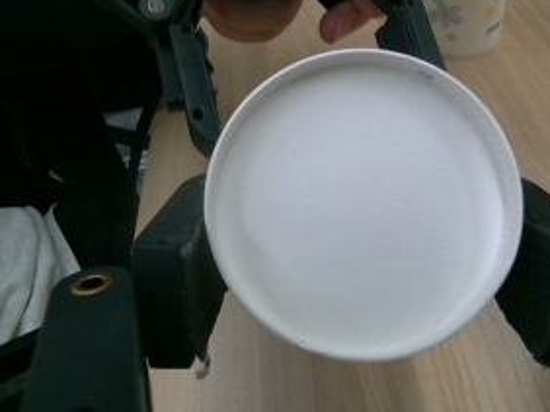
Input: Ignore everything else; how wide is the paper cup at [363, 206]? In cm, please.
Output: 5.4 cm
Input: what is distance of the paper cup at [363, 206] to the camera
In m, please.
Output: 0.075 m
